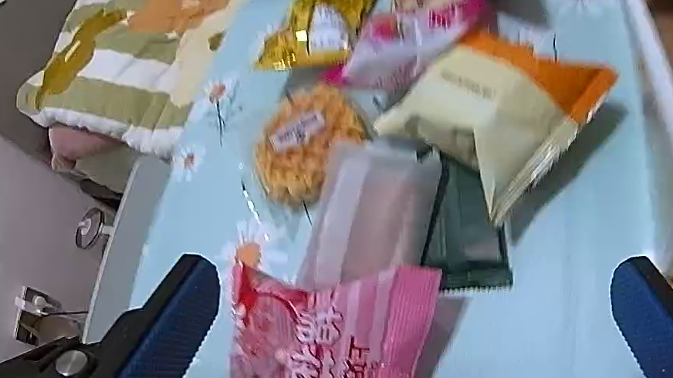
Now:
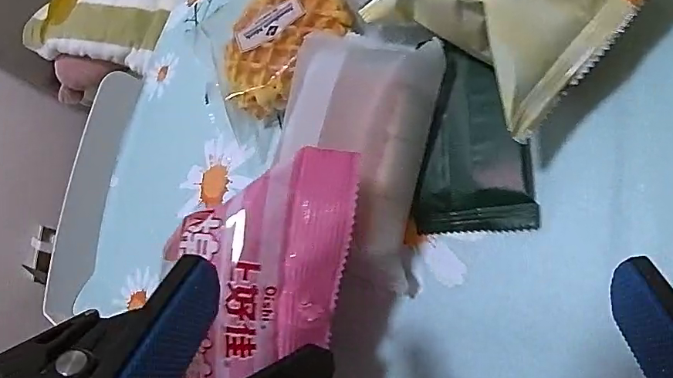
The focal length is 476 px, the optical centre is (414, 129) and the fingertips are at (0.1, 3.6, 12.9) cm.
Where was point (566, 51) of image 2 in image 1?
[530, 160]
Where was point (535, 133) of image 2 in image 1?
[508, 219]
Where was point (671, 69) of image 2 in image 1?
[607, 167]
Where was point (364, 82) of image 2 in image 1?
[383, 185]
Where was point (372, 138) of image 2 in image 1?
[390, 226]
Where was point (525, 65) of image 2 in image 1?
[501, 172]
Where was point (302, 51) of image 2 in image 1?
[330, 156]
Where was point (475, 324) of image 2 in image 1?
[468, 356]
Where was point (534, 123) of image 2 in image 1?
[507, 212]
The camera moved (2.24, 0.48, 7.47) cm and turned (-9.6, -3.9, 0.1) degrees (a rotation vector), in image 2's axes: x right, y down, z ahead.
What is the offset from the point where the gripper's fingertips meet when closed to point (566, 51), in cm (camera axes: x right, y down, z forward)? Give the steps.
In image 1: (530, 160)
Lens distortion: too large to triangulate
Depth by eye ~ 16.6 cm
Right of the camera ~ 5.6 cm
Down from the camera ~ -2.9 cm
Offset = (right, down, depth) - fingertips = (5.6, -2.9, 16.6) - (0.1, 3.6, 12.9) = (5.5, -6.5, 3.7) cm
Between the fingers? no
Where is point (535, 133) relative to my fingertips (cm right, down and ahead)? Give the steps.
In image 1: (508, 219)
Lens distortion: small
Corrected for the turn = (508, 219) rotated by (9.6, 3.9, -0.1) degrees = (540, 139)
Parallax in y = 139 - 133 = 6 px, too small to triangulate
Depth by eye ~ 19.5 cm
Right of the camera = (x - centre x) * depth / focal length = (535 - 414) * 19.5 / 476 = 5.0 cm
Down from the camera = (y - centre y) * depth / focal length = (133 - 129) * 19.5 / 476 = 0.2 cm
Offset = (right, down, depth) - fingertips = (5.0, 0.2, 19.5) - (0.1, 3.6, 12.9) = (4.9, -3.4, 6.6) cm
Between the fingers? no
